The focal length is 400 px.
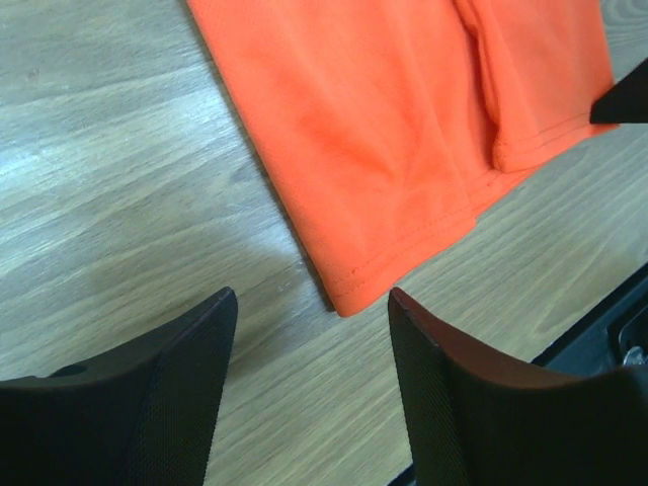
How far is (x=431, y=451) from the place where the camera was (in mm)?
93

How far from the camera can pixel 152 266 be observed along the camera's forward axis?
0.153 metres

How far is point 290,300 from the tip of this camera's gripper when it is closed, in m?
0.033

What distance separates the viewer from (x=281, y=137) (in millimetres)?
163

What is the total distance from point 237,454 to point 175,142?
13.7 cm

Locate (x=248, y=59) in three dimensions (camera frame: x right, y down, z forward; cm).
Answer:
(-3.1, -7.4, 15.5)

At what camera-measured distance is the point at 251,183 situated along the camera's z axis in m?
0.167

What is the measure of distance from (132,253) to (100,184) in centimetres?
2.7

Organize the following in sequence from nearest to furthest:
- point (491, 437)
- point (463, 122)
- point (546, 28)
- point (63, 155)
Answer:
1. point (491, 437)
2. point (63, 155)
3. point (463, 122)
4. point (546, 28)

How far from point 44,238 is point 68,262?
1.1cm

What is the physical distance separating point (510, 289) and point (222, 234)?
0.181m

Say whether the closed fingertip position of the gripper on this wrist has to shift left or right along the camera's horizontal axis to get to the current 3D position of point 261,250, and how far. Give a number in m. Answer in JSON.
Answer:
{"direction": "left", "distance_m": 0.022}

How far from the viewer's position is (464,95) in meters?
0.202

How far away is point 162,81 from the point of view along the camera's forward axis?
14.8cm

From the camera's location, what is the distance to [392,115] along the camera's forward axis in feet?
0.611

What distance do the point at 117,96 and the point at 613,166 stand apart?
0.313m

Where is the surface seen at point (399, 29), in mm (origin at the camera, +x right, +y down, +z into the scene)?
(34, -102, 184)

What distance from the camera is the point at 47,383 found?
0.065 meters

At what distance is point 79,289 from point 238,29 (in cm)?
11.5

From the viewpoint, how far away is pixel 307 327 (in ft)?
0.610

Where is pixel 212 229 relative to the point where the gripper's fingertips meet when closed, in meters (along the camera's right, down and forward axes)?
(-0.040, -0.026, 0.012)

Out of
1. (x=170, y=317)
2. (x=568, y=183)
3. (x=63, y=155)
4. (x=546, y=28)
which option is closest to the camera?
(x=63, y=155)

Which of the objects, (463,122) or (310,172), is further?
(463,122)

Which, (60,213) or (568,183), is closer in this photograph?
(60,213)

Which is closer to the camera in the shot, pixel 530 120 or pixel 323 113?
pixel 323 113

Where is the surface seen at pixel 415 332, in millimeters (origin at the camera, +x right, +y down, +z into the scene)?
(24, 23, 107)

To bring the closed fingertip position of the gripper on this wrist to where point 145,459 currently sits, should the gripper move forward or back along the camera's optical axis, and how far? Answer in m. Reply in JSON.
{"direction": "back", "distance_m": 0.071}
